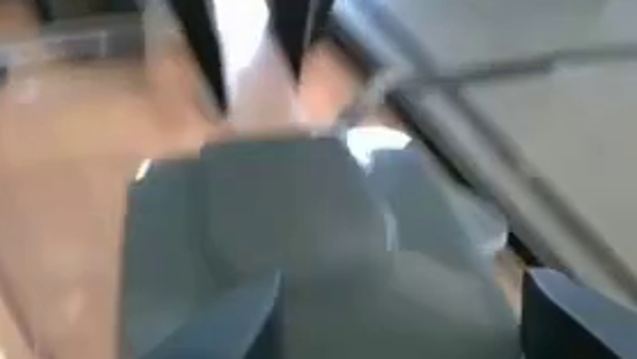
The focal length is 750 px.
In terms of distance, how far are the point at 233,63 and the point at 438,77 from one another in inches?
84.12

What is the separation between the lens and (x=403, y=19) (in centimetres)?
251.4

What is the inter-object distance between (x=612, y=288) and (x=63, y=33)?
5.196 ft

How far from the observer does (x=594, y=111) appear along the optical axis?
7.914 ft

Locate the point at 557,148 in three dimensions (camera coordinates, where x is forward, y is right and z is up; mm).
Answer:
(2207, 709, 92)

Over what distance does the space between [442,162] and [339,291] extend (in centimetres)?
52.5

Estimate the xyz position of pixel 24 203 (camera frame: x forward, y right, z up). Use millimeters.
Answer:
(500, -193, -16)

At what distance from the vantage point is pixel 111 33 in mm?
622

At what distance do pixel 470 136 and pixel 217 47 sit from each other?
6.452 ft

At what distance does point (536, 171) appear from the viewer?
209.4 centimetres

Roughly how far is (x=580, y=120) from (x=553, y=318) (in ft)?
7.87

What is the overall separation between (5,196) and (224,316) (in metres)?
0.46

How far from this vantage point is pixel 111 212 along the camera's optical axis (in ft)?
1.68

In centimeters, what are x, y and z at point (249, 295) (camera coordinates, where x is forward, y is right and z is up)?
(9.6, -0.9, -1.5)

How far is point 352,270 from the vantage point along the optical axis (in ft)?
0.39

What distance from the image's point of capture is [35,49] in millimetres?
613

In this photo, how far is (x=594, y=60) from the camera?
8.704ft

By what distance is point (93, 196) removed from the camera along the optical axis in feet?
1.70
